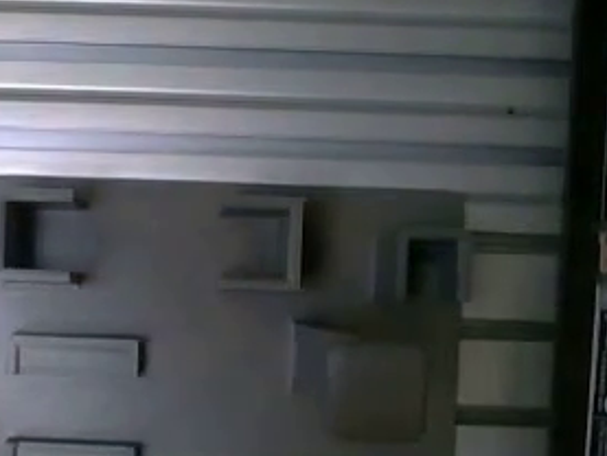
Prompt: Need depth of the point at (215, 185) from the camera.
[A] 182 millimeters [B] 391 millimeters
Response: [B] 391 millimeters

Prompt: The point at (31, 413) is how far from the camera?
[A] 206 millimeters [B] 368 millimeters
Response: [B] 368 millimeters

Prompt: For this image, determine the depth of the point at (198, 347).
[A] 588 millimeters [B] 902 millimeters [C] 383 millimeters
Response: [C] 383 millimeters

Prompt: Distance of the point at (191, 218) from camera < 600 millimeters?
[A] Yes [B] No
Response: [A] Yes

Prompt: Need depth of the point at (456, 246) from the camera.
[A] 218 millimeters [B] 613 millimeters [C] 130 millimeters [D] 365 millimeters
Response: [D] 365 millimeters

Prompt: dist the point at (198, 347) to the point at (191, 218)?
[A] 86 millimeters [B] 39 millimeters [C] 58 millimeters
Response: [C] 58 millimeters

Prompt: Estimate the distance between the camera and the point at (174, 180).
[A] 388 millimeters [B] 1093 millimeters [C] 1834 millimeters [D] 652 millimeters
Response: [A] 388 millimeters

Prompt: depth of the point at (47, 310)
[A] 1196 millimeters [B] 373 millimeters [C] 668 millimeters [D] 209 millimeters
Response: [B] 373 millimeters

